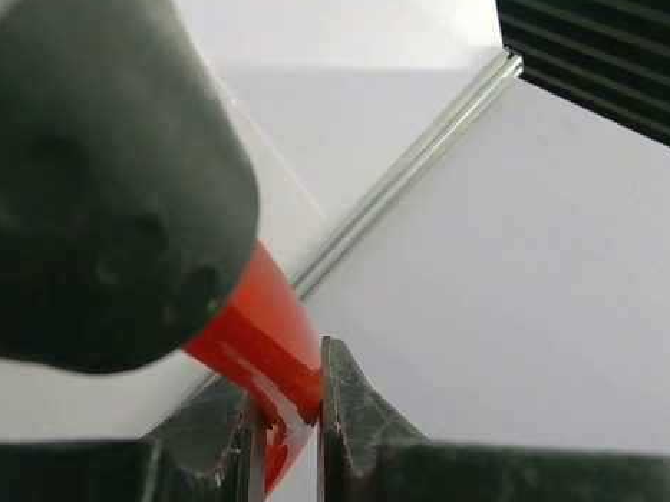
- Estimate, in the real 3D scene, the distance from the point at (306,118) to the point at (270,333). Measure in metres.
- 0.604m
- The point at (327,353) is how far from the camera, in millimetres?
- 127mm
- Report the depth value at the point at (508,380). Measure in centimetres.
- 67.2cm
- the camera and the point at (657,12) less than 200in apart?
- yes
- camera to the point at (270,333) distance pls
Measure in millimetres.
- 82mm
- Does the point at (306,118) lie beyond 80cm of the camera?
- no
